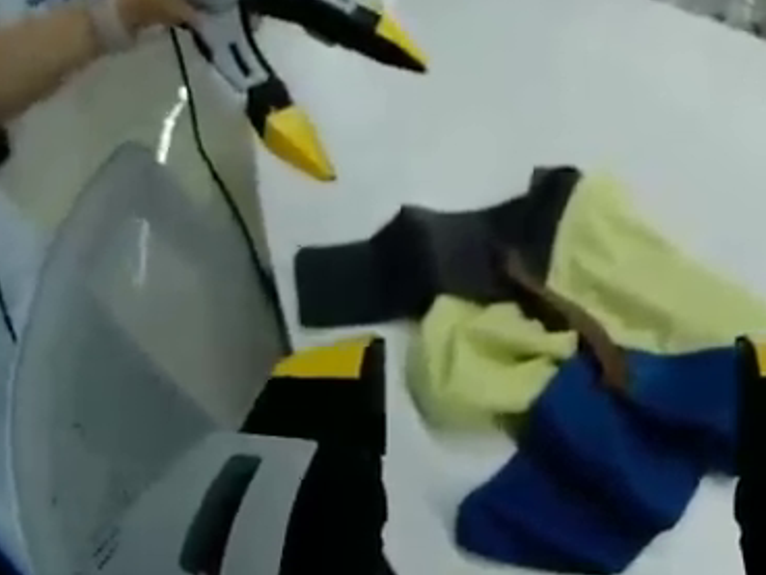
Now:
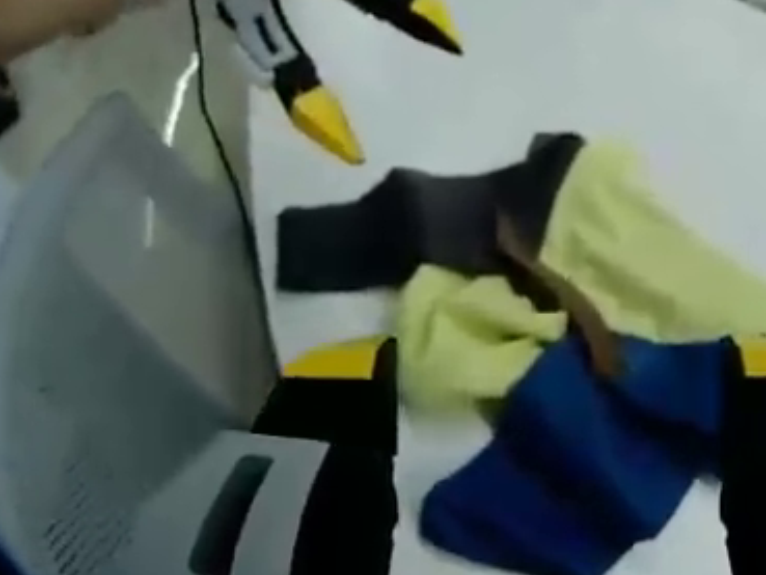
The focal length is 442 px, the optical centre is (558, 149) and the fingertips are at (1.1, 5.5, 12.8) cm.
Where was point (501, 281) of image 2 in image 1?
[512, 306]
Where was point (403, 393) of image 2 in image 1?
[430, 412]
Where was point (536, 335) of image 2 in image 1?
[550, 354]
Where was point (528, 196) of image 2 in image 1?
[532, 227]
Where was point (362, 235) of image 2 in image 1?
[377, 270]
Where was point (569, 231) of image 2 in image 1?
[571, 258]
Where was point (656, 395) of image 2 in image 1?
[668, 402]
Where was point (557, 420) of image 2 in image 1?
[575, 430]
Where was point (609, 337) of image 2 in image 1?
[616, 352]
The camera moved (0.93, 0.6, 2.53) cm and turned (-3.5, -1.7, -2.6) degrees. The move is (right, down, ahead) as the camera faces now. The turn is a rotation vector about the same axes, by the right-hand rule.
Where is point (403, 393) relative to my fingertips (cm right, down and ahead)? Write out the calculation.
Same point in image 1: (430, 412)
Lens distortion: noticeable, but triangulation still works here
Corrected for the turn = (430, 412) rotated by (3.5, 1.7, 2.6) degrees = (437, 369)
Disparity in x = 437 - 403 = 34 px
Pixels from centre = 437 - 558 = -121 px
Depth = (focal length × move right - pixels from centre × move ahead) / disparity = (442 × 0.93 - (-121) × 2.53) / 34 = (411.06 - (-306.13)) / 34 = 717.19 / 34 = 21.1 cm
Right of the camera ≈ -8.7 cm
Down from the camera ≈ 13.8 cm
Offset = (right, down, depth) - fingertips = (-8.7, 13.8, 21.1) - (1.1, 5.5, 12.8) = (-9.8, 8.3, 8.3) cm
Would closing now pinch that exact spot? no
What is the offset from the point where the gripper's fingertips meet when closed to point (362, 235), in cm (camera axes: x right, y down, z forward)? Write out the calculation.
Same point in image 1: (377, 270)
Lens distortion: noticeable, but triangulation still works here
Corrected for the turn = (377, 270) rotated by (3.5, 1.7, 2.6) degrees = (390, 232)
Disparity in x = 390 - 362 = 28 px
Pixels from centre = 390 - 558 = -168 px
Depth = (focal length × move right - pixels from centre × move ahead) / disparity = (442 × 0.93 - (-168) × 2.53) / 28 = (411.06 - (-425.04)) / 28 = 836.1 / 28 = 29.9 cm
Right of the camera ≈ -14.5 cm
Down from the camera ≈ 6.4 cm
Offset = (right, down, depth) - fingertips = (-14.5, 6.4, 29.9) - (1.1, 5.5, 12.8) = (-15.6, 0.9, 17.1) cm
Would closing now pinch that exact spot? no
